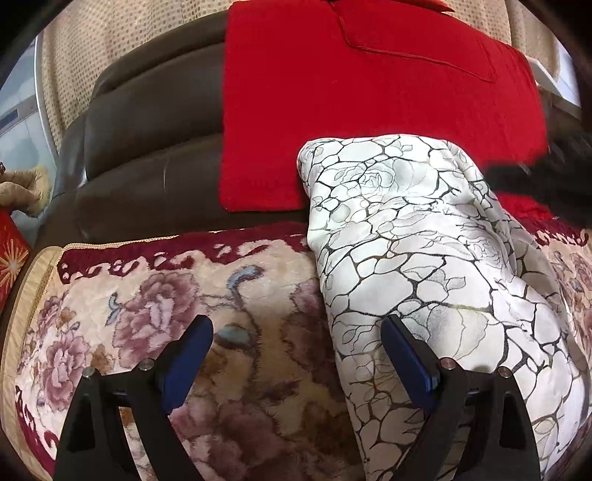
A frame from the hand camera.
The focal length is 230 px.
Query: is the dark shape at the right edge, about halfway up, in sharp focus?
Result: no, it looks blurry compared with the fabrics behind it.
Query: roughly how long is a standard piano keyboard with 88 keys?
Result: it's about 1.2 metres, or around 4 feet, long.
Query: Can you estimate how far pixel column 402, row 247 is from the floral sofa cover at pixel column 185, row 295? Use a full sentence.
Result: In the real scene, the floral sofa cover at pixel column 185, row 295 and pixel column 402, row 247 are separated by 0.214 m, point to point.
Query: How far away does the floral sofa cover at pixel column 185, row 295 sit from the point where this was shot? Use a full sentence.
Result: The z-distance from the camera to the floral sofa cover at pixel column 185, row 295 is 0.223 m.
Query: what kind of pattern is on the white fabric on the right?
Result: black cracked-stone-like outlines with faint flowers
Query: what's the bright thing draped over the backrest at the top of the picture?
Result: a red cloth
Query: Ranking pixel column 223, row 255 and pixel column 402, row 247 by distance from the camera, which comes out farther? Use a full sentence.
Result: In terms of distance to the camera, between pixel column 223, row 255 and pixel column 402, row 247 the larger belongs to pixel column 223, row 255.
